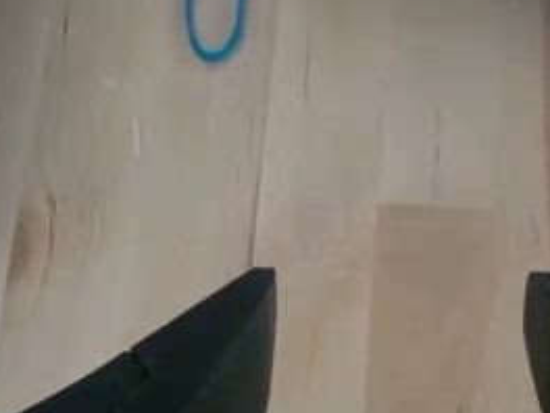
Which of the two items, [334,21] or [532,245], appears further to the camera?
[334,21]

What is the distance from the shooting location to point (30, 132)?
278 mm

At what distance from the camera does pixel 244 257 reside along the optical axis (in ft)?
0.859

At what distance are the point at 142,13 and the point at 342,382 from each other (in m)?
0.168

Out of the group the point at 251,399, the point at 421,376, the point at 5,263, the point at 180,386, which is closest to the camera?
the point at 180,386

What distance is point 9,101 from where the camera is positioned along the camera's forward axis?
0.923ft

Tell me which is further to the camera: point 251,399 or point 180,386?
point 251,399

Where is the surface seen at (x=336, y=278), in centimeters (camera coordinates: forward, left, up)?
(25.7, -2.4, -2.7)

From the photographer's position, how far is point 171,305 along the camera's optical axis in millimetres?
261

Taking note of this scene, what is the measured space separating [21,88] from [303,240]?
0.129 m

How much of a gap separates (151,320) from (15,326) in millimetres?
50

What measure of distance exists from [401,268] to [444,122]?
0.061 metres

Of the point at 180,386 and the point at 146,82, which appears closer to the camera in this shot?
the point at 180,386

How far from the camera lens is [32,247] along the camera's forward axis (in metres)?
0.270

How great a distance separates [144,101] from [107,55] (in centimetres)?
2.5

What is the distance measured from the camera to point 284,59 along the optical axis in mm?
274

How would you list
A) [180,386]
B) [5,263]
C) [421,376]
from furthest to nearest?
[5,263], [421,376], [180,386]

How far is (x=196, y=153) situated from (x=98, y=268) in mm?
57

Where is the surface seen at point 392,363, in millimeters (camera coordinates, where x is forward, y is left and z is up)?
(250, -44, -58)

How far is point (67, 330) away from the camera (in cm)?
26.3

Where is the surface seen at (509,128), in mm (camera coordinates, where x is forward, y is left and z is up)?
(261, -94, 31)

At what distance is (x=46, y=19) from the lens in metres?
0.286

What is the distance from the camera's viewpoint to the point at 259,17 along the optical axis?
0.278 metres
